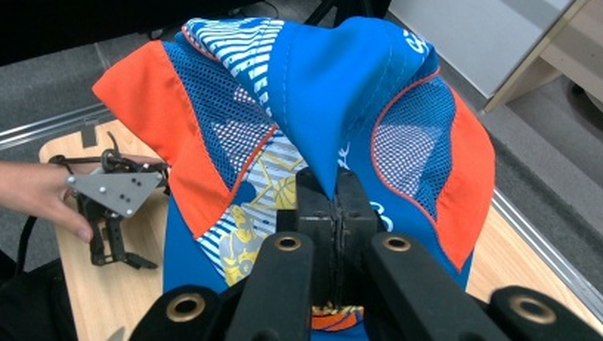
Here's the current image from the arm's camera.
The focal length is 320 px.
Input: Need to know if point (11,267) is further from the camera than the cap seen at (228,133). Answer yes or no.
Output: Yes.
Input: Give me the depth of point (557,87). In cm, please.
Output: About 165.5 centimeters.
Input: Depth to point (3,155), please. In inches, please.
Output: 45.3 inches or so.
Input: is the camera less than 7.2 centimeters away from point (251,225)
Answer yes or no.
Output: No.
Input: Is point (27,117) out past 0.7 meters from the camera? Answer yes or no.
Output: Yes.
